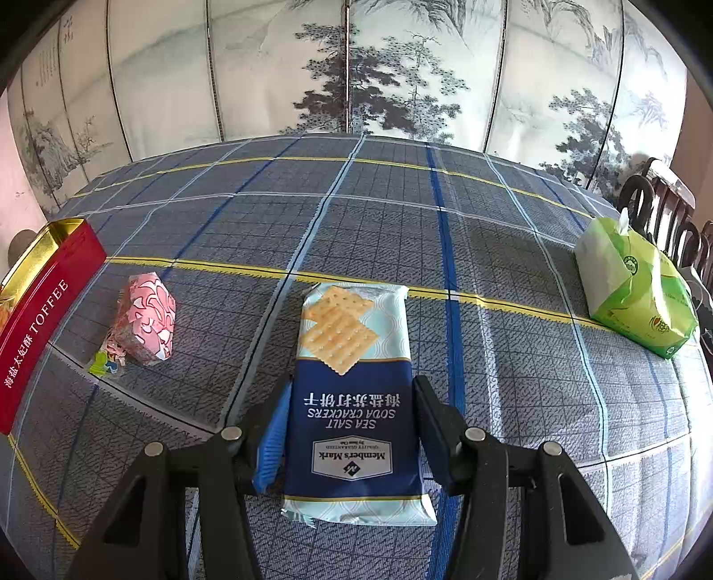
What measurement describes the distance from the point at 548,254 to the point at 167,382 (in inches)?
12.12

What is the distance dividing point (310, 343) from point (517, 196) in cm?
31.1

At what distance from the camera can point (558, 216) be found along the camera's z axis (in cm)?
25.7

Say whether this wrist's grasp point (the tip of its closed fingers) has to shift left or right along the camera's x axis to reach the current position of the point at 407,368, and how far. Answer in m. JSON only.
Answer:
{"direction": "right", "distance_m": 0.023}

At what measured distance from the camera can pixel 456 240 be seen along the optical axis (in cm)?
20.3

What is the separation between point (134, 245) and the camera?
8.13 inches

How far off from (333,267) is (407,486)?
137 millimetres

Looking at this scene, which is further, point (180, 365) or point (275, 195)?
point (275, 195)

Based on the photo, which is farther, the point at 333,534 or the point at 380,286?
the point at 380,286

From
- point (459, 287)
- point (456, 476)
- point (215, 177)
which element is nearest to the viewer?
point (456, 476)

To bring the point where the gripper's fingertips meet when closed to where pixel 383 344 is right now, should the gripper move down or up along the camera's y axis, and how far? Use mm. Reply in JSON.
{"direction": "up", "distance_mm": 21}

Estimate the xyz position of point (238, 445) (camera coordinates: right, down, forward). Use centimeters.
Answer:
(-3.4, 4.1, 7.0)

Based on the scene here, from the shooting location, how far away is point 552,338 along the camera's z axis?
0.14 metres

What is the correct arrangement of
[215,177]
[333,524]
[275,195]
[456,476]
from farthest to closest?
1. [215,177]
2. [275,195]
3. [333,524]
4. [456,476]

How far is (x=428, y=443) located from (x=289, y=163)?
0.34m

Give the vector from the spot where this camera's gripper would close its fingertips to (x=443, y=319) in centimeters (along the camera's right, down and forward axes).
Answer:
(5.2, -3.0, 2.4)

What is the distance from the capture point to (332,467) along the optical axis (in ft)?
0.29

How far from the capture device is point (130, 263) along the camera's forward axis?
0.618ft

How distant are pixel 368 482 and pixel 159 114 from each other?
4.224 feet

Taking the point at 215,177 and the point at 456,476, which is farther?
the point at 215,177

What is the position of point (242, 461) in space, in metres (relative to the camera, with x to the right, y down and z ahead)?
(-0.032, 0.045, 0.067)

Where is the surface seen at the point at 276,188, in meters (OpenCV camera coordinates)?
(-0.078, -0.125, 0.258)

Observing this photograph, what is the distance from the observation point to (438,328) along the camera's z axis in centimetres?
14.9

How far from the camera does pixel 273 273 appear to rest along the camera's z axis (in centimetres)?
17.6

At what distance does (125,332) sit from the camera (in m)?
0.11

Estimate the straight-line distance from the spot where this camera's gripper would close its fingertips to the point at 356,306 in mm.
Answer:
38

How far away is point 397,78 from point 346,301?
2.803 feet
